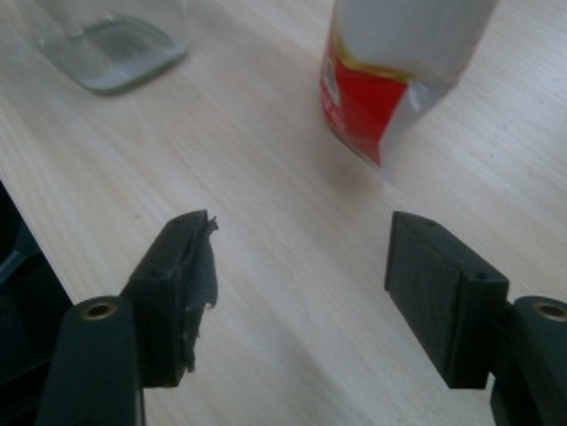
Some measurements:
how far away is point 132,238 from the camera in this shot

About 16.5 cm from the camera.

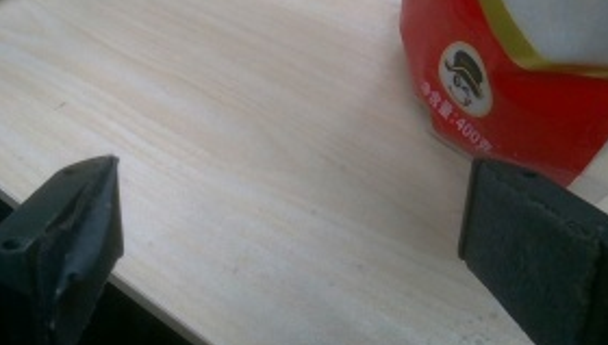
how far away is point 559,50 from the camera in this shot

About 11.5 cm from the camera.

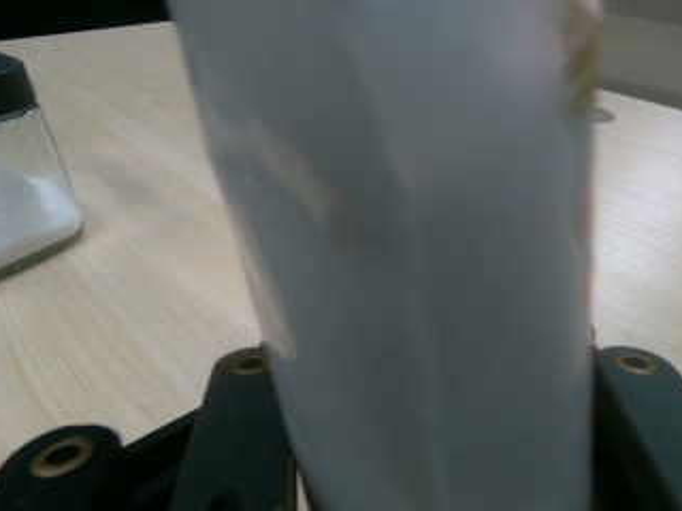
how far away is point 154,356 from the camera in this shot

About 18.4 cm from the camera.

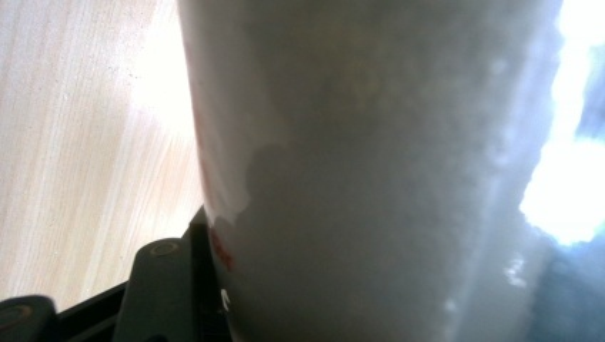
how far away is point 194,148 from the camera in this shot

About 32.6 cm from the camera.

